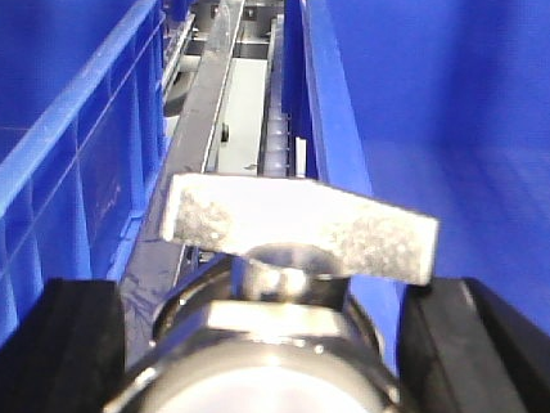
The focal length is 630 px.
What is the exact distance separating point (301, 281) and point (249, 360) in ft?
0.059

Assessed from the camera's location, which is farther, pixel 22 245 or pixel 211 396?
pixel 22 245

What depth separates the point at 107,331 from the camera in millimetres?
97

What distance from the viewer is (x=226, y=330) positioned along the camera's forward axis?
0.099m

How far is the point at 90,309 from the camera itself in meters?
0.099

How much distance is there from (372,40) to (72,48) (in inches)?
10.73

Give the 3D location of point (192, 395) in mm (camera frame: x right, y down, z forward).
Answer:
(-11, 25, 86)

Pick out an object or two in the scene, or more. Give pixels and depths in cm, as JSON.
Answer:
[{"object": "roller rail", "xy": [276, 115], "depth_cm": 73.5}]

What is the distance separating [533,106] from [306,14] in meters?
0.264

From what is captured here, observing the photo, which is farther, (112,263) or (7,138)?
(7,138)

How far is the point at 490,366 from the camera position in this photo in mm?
90

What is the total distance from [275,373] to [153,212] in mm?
422

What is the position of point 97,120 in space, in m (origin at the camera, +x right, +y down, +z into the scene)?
(-0.106, -0.051, 0.374)

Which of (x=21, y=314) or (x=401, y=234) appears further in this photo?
(x=21, y=314)

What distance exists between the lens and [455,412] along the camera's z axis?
0.269 feet

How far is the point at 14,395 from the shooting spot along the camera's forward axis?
8.1cm

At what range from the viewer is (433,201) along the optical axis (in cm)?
54.5

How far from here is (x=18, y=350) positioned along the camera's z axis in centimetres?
9.0
